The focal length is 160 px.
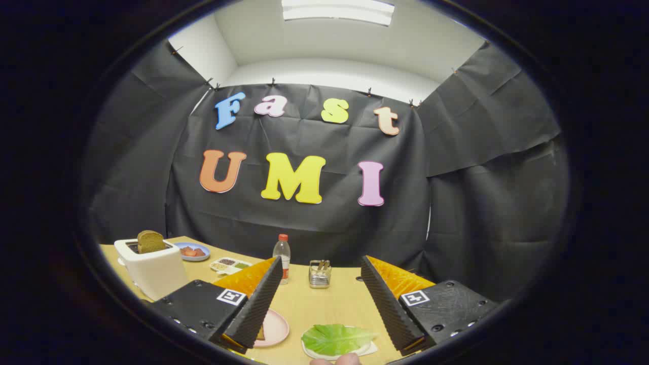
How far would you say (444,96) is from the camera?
29.47 inches

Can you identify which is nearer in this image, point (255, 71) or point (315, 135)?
point (315, 135)

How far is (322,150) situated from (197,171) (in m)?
0.868

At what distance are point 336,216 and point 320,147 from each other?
0.490 metres

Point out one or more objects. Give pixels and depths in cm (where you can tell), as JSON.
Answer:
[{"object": "white tray", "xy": [369, 349]}, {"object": "small divided dish", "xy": [229, 264], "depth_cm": 52.1}, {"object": "blue plate", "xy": [196, 258]}, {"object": "wooden table", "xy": [324, 304], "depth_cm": 36.4}, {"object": "white toaster", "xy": [153, 269]}, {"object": "red cap", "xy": [283, 237], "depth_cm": 53.0}]

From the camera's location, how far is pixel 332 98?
107.6 cm

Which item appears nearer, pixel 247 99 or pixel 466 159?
pixel 466 159

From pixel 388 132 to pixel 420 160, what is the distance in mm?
327

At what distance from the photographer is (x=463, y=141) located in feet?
2.148

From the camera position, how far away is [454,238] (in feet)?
2.141

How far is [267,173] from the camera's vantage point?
0.929m

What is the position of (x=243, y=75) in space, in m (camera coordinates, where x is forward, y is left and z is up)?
(1.264, 1.007, 1.477)

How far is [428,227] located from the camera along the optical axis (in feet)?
2.991

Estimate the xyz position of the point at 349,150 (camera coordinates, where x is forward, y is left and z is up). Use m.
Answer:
(1.025, -0.126, 0.251)

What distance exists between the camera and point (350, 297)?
41.1 cm

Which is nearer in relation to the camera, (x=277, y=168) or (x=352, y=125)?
(x=277, y=168)

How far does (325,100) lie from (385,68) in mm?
1381

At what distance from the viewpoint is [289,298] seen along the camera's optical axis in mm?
378
